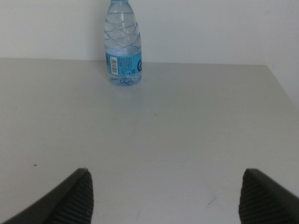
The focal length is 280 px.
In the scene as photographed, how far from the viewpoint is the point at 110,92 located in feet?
1.728

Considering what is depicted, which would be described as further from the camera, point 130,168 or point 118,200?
point 130,168

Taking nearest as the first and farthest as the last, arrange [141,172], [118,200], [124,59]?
[118,200]
[141,172]
[124,59]

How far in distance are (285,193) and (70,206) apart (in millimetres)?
70

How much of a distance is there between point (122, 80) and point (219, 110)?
0.612 feet

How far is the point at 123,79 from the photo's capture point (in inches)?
20.62

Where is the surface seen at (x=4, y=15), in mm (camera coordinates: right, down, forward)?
(-308, -205, 603)

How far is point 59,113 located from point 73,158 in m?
0.123

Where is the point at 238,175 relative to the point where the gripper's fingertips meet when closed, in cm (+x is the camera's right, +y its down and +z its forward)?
(9.7, 4.2, 21.3)

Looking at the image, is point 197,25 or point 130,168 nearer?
point 130,168

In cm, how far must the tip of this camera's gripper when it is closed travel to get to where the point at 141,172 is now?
22.2

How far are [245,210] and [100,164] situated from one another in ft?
0.845

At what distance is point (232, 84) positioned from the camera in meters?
0.556

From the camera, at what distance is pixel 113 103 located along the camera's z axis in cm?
48.7

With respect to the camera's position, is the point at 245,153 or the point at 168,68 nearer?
the point at 245,153

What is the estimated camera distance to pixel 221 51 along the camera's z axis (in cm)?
61.9

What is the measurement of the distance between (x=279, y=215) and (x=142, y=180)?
0.812 ft

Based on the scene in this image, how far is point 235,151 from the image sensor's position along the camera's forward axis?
1.218 ft

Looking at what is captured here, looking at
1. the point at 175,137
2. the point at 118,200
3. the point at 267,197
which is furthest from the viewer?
the point at 175,137

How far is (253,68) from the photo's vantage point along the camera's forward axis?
0.627 m

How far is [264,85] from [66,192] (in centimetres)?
52.6

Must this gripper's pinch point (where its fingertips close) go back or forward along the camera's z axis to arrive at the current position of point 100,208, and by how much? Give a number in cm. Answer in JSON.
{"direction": "forward", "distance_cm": 17.1}

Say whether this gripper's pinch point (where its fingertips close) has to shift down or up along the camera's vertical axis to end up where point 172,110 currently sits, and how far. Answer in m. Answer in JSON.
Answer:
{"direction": "up", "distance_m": 0.034}

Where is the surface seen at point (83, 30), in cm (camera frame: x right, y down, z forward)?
(-14.4, -17.7, 61.4)

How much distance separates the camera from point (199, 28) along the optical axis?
23.41 inches

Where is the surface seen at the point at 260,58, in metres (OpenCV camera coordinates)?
(0.244, -0.117, 0.621)

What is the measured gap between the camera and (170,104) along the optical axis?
0.482m
